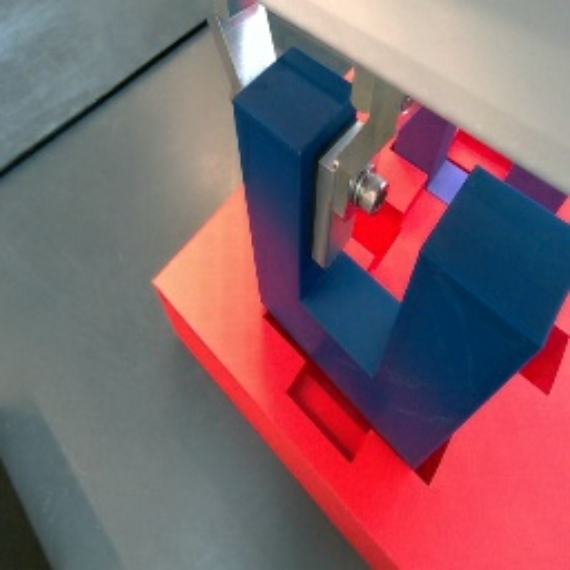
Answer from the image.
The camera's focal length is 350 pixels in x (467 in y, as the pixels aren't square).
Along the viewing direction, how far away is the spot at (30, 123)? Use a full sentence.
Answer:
The spot at (30, 123) appears at a camera distance of 33 cm.
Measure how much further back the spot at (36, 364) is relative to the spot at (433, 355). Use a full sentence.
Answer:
From the viewpoint, the spot at (36, 364) is farther than the spot at (433, 355) by approximately 14 cm.
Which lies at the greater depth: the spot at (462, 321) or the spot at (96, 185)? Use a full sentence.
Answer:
Between the spot at (96, 185) and the spot at (462, 321), the one that lies farther from the camera is the spot at (96, 185).
